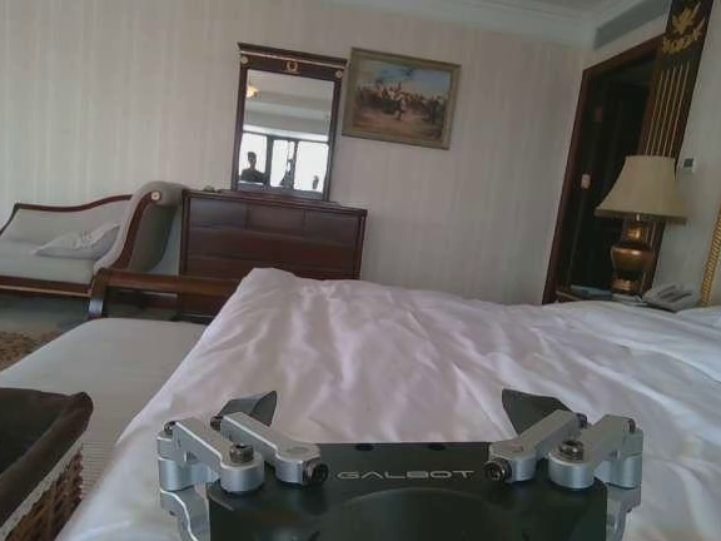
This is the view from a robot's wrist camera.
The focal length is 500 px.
distance from camera to point x=413, y=92 ... 3.62 meters
distance camera to point x=503, y=174 ... 3.79 meters
point x=94, y=124 camera range ... 3.40 meters
point x=577, y=187 z-depth ... 3.72 meters
camera range to point x=352, y=418 ... 0.66 meters
viewer distance to point x=182, y=53 ... 3.41 meters
point x=204, y=160 to point x=94, y=124 straight line ... 0.76 meters
